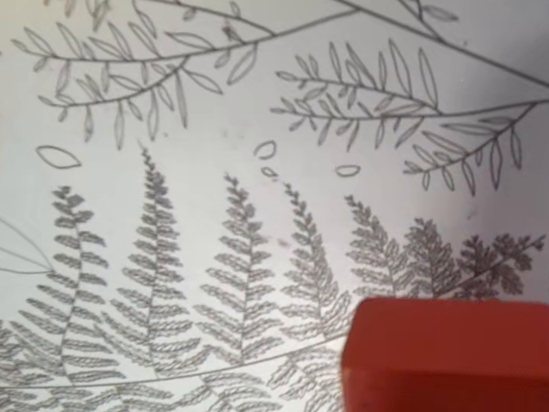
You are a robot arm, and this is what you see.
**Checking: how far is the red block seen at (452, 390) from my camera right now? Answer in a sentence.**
The camera sees the red block seen at (452, 390) at a depth of 6.4 centimetres.

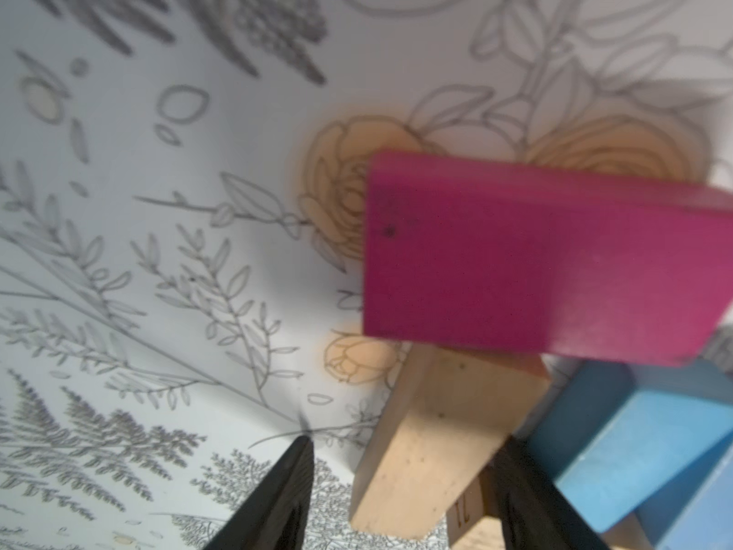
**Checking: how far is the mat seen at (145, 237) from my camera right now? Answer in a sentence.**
The camera sees the mat seen at (145, 237) at a depth of 6.8 centimetres.

